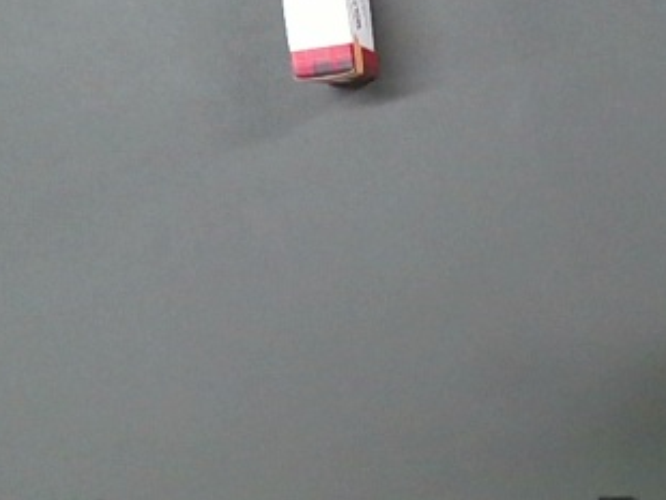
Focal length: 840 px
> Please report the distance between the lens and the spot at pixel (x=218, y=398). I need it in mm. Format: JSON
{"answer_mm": 693}
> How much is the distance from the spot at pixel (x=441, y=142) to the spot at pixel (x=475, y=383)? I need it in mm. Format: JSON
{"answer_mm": 192}
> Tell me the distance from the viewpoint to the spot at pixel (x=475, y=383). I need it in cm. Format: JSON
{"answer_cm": 65.8}
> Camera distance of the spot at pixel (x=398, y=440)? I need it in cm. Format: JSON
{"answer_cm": 67.5}
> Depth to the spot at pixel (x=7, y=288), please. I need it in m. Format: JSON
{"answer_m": 0.705}
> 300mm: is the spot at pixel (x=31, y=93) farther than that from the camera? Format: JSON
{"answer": true}
